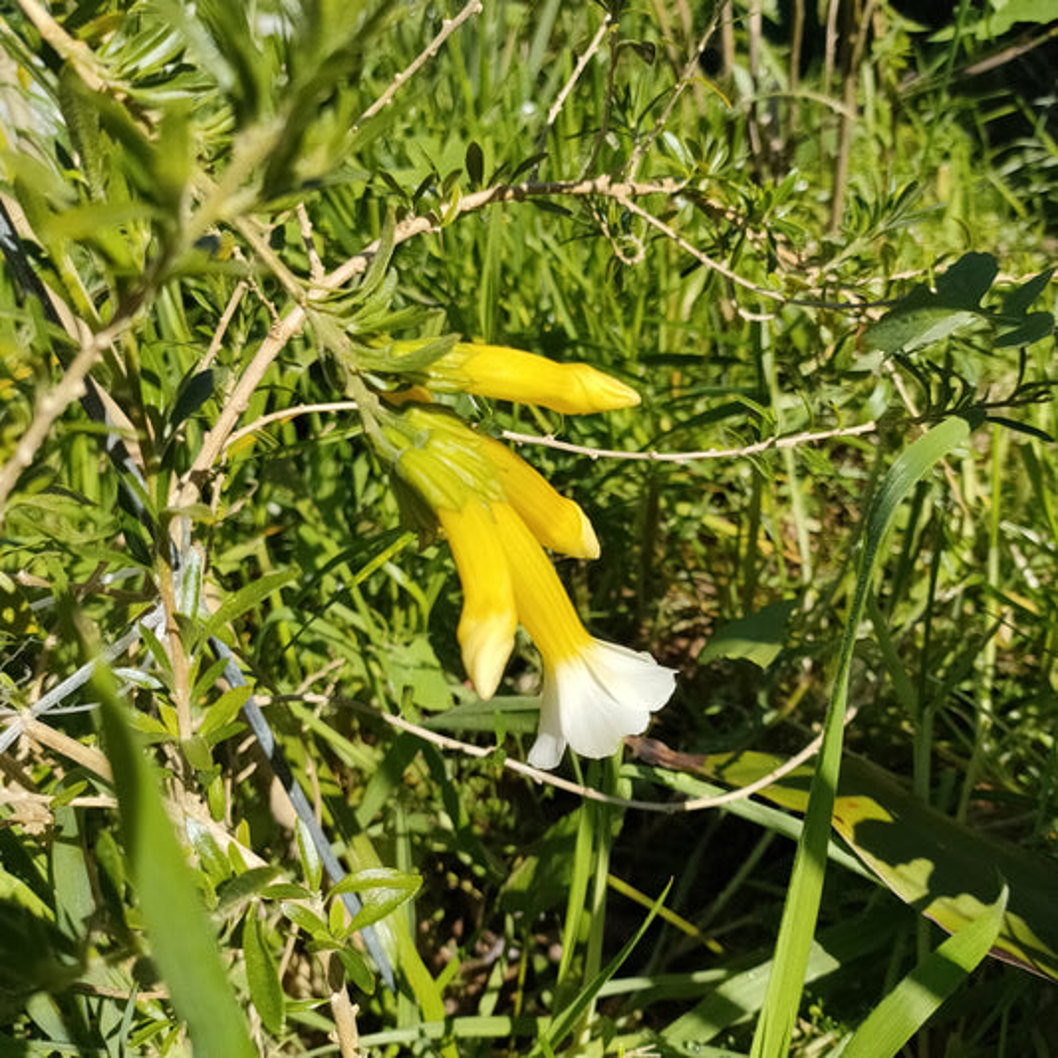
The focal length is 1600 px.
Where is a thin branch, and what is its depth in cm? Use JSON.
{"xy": [689, 457], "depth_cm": 26.1}
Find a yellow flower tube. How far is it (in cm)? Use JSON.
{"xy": [576, 661], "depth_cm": 21.5}
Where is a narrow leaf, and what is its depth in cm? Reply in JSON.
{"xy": [263, 975], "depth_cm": 20.6}
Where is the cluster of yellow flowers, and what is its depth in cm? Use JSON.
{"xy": [517, 542], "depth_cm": 20.1}
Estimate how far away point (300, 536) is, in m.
0.352
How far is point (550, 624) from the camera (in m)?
0.209
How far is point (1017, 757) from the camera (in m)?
0.346
